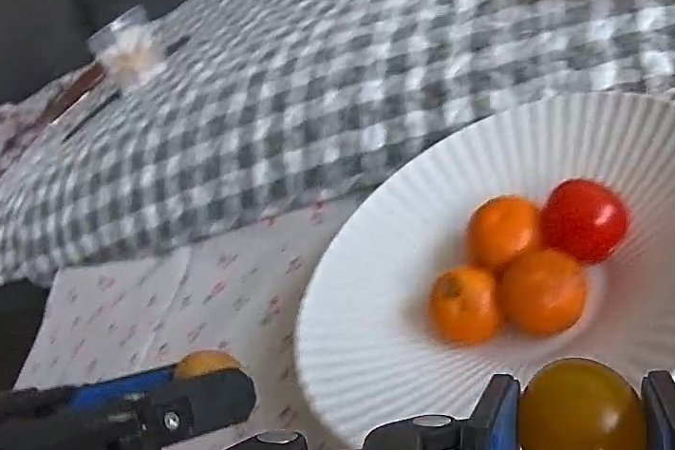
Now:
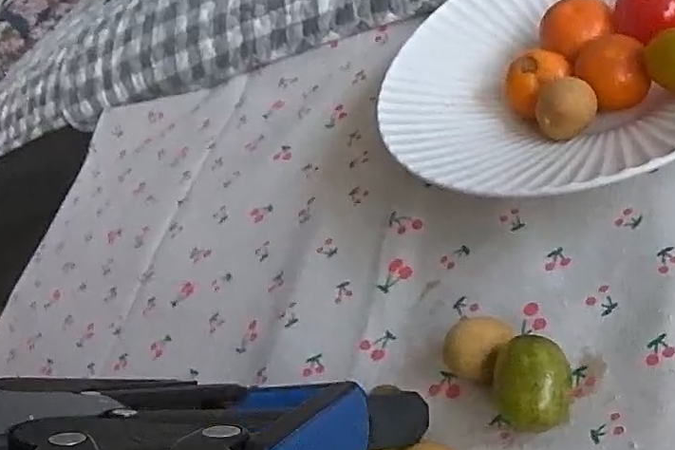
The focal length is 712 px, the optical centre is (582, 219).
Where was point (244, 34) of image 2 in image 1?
[184, 204]
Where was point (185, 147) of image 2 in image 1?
[133, 325]
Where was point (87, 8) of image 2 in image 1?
[49, 140]
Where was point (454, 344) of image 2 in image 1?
out of view
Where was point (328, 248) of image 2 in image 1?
out of view
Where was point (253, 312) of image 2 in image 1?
out of view
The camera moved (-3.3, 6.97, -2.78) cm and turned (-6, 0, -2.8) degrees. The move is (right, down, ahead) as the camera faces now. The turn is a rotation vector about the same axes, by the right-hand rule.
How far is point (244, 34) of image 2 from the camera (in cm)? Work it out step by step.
Match in image 1: (184, 204)
Lens distortion: too large to triangulate
Depth by eye: about 50.5 cm
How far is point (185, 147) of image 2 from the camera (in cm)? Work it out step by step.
Match in image 1: (133, 325)
Lens distortion: too large to triangulate
Depth by eye: about 48.0 cm
